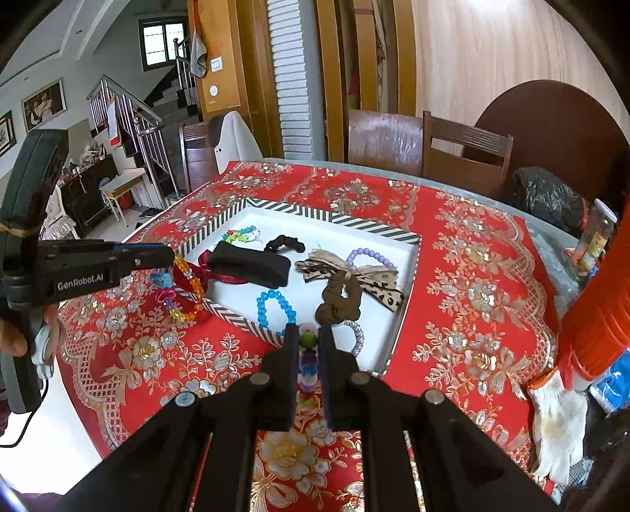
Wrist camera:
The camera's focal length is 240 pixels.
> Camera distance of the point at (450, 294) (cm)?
roughly 28.5 cm
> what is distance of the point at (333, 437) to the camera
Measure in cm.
roughly 17.8 cm
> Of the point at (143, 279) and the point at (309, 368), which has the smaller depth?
the point at (309, 368)
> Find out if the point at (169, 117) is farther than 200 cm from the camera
yep
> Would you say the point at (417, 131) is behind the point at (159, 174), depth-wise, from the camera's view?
nope
